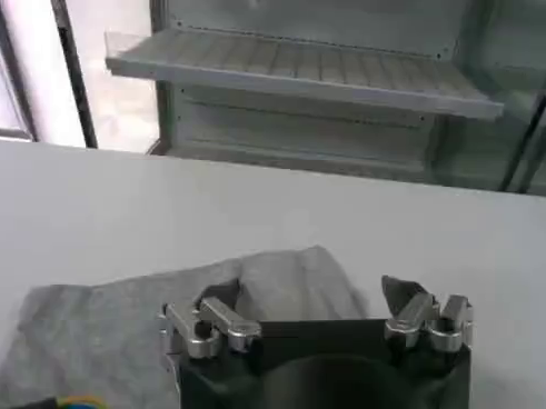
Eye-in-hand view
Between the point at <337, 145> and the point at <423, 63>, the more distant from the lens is the point at <337, 145>.
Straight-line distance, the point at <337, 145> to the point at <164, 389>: 1.160 metres.
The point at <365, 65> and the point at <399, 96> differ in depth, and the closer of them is the point at <399, 96>.
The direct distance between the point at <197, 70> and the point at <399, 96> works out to 0.451 metres.
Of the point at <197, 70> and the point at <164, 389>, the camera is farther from the point at <197, 70>.
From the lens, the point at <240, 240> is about 0.263 metres away.
